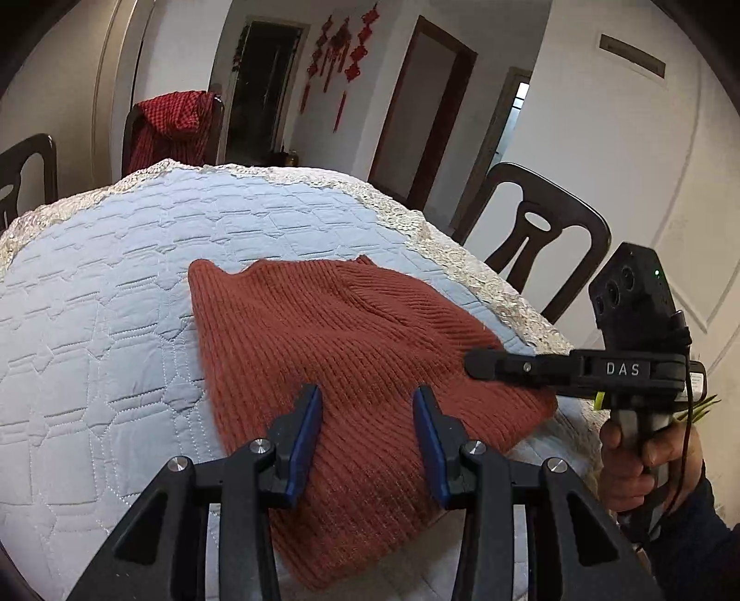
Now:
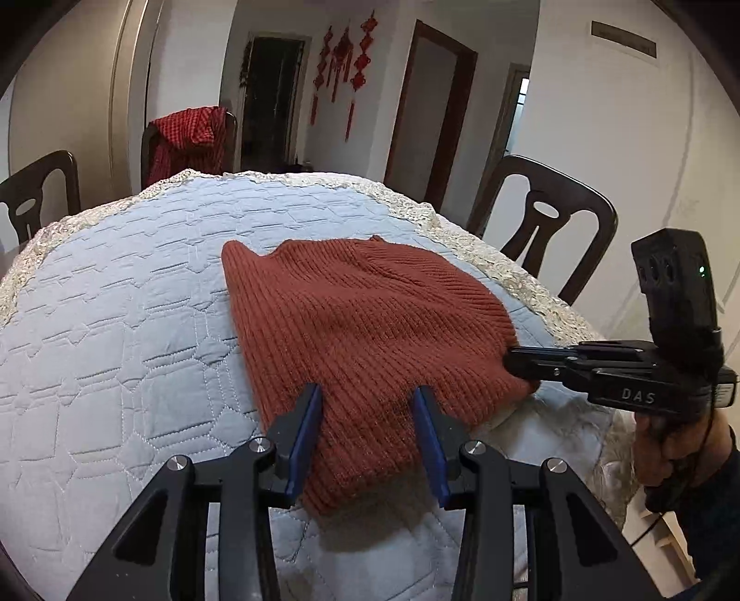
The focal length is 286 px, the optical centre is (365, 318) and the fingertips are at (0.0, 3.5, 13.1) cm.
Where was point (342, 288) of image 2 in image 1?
[319, 326]
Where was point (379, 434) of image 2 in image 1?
[370, 514]
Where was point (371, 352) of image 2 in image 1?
[353, 421]
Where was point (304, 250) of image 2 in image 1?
[279, 273]
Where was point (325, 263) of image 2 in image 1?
[302, 290]
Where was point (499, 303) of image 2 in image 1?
[492, 338]
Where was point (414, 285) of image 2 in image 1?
[400, 325]
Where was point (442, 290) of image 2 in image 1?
[431, 330]
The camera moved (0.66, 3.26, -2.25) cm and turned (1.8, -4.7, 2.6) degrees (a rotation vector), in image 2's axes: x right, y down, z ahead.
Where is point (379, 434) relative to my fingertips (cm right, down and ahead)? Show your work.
Same point in image 1: (370, 514)
Lens distortion: too large to triangulate
Depth ≈ 11.4 cm
Right of the camera ≈ 0.6 cm
Down from the camera ≈ 4.9 cm
Offset = (right, down, depth) − fingertips = (0.6, 4.9, 11.4) − (0.0, 3.5, 13.1) = (0.6, 1.4, -1.7) cm
Is that point where the fingertips would close? yes
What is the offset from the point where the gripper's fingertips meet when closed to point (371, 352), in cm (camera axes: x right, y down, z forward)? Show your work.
Same point in image 1: (353, 421)
Lens distortion: small
Without the rotation = (353, 421) rotated by (-1.8, 4.7, -2.6) degrees = (381, 431)
Shift in y = 431 − 352 = 79 px
Pixels from centre = 431 − 318 = 113 px
Depth = (focal length × move down − pixels from centre × move ahead) / shift = (286 × 3.26 − 113 × (-2.25)) / 79 = (932.36 − (-254.25)) / 79 = 1186.61 / 79 = 15.0 cm
Right of the camera = (x − centre x) × depth / focal length = (371 − 365) × 15.0 / 286 = 0.3 cm
Down from the camera = (y − centre y) × depth / focal length = (352 − 318) × 15.0 / 286 = 1.8 cm
Offset = (right, down, depth) − fingertips = (0.3, 1.8, 15.0) − (0.0, 3.5, 13.1) = (0.3, -1.7, 1.9) cm
Is that point where the fingertips would close? no
